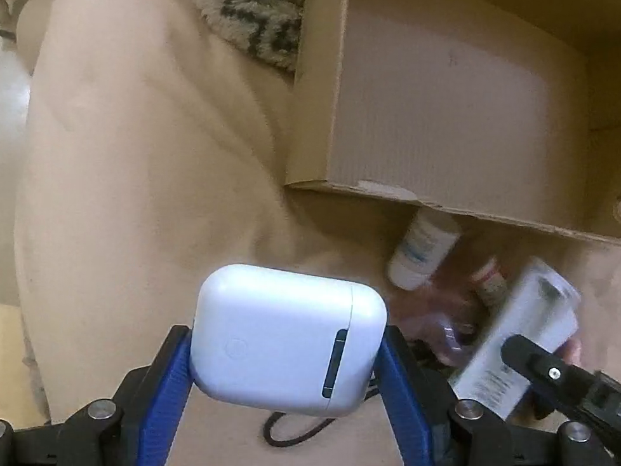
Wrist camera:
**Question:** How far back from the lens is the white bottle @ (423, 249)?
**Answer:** 0.211 metres

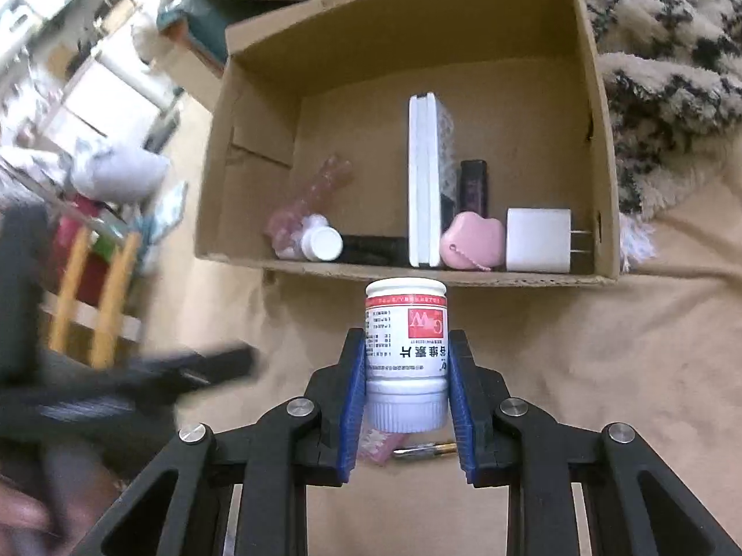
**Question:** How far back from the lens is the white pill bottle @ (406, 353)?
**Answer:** 0.102 metres

